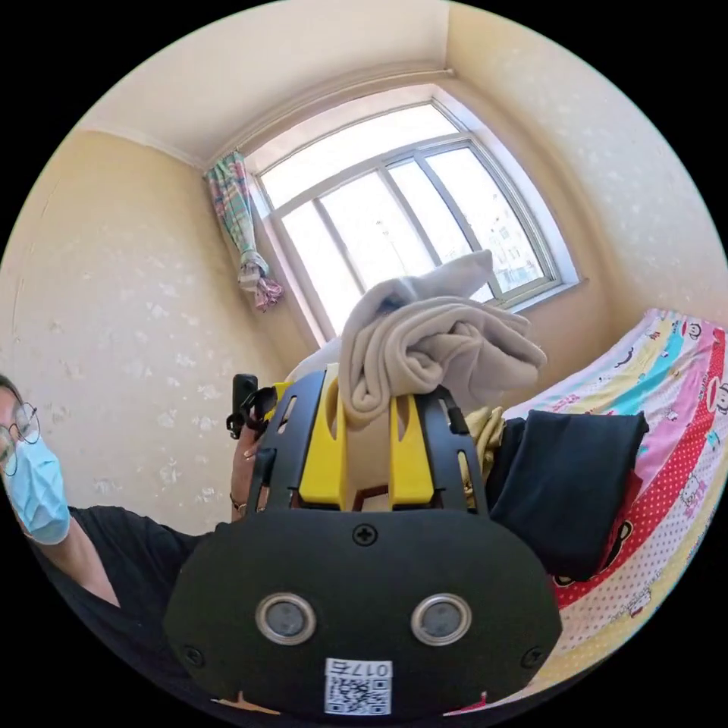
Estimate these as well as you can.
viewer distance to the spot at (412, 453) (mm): 72
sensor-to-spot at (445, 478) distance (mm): 63
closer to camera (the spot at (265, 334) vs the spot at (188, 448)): spot at (188, 448)
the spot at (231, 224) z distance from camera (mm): 1002
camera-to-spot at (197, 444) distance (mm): 648
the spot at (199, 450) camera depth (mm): 647
